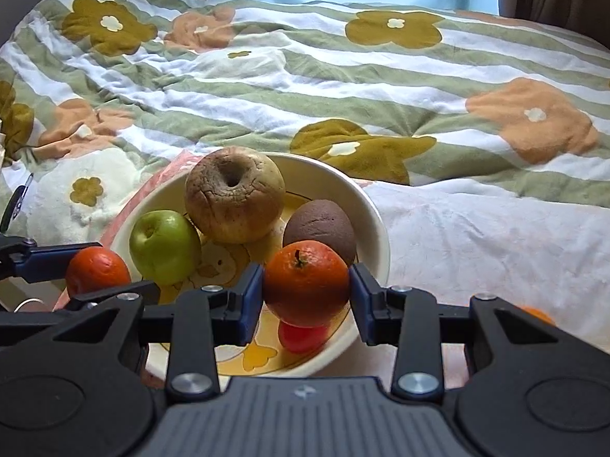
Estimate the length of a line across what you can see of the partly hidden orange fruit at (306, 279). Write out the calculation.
Physical size: about 3.3 cm
Endpoints: (306, 240), (306, 326)
Size in pixels = 326 - 240 = 86 px
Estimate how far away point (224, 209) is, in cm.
25.0
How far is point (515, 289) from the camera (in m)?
0.24
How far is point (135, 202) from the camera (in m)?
0.34
